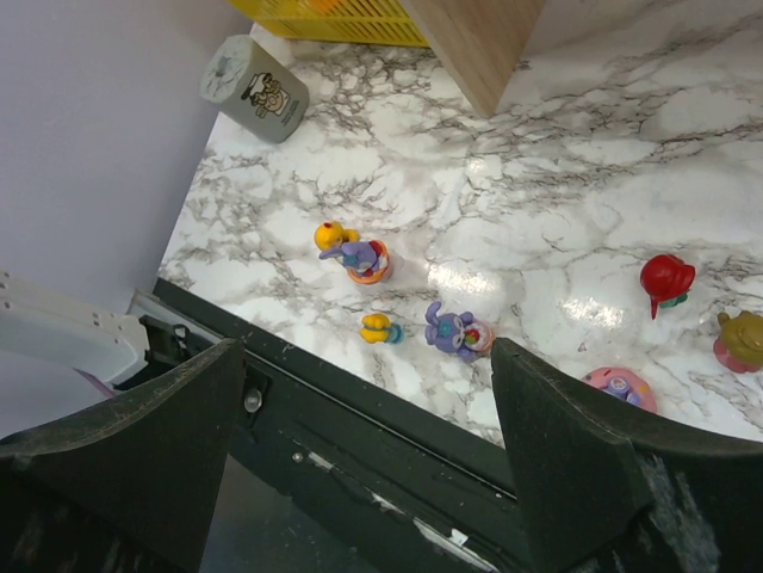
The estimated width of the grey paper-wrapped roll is 98 mm.
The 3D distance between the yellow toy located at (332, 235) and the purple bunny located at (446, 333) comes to 188 mm.
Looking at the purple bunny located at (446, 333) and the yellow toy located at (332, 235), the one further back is the yellow toy.
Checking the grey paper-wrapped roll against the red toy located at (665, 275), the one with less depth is the red toy.
